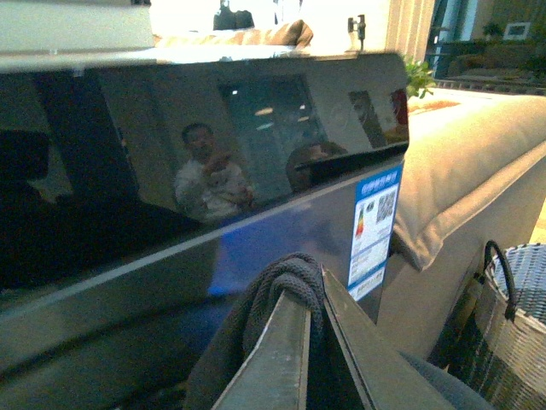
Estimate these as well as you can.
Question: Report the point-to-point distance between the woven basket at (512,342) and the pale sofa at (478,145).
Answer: Roughly 0.361m.

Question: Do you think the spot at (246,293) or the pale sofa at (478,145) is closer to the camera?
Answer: The spot at (246,293).

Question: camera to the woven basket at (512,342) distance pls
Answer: Roughly 0.606m.

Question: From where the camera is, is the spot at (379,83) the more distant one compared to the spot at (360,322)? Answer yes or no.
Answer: Yes.

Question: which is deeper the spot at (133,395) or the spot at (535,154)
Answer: The spot at (535,154).

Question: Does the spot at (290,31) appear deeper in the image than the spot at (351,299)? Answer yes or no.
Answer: Yes.

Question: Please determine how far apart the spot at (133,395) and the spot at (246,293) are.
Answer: Roughly 0.155m.

